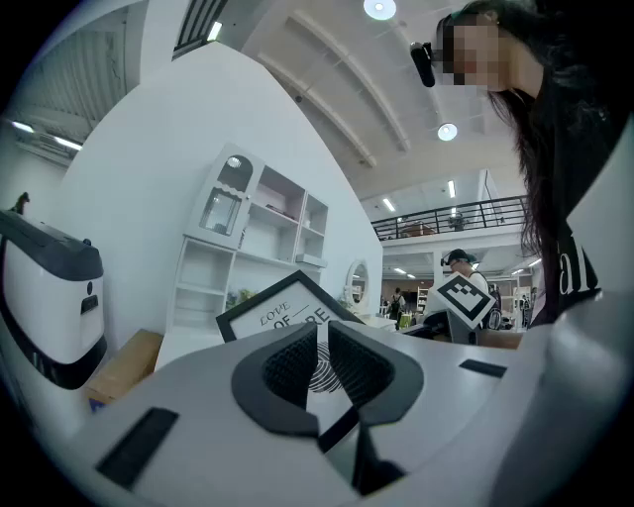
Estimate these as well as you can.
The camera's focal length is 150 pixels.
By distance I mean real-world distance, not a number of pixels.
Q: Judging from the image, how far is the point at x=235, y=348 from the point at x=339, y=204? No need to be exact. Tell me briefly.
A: Looks like 2071 mm.
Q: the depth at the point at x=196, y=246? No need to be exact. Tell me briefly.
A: Close to 775 mm.
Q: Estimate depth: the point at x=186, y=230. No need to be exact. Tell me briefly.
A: Estimated at 617 mm.
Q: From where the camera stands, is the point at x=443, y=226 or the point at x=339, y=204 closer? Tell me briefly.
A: The point at x=339, y=204 is the nearer one.
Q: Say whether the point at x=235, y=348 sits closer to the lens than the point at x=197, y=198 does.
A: Yes.
